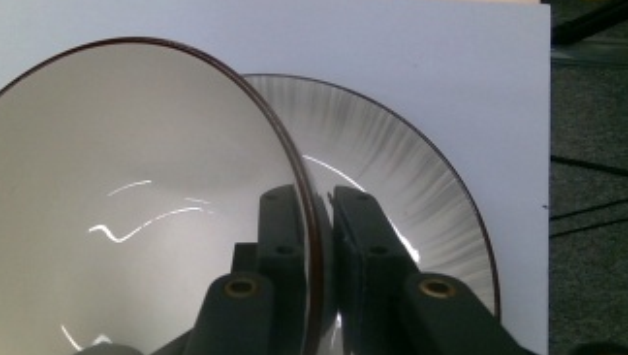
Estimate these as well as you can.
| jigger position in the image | No jigger in this image |
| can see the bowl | Yep |
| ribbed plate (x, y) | (x=419, y=181) |
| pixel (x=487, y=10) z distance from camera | 24.6 cm |
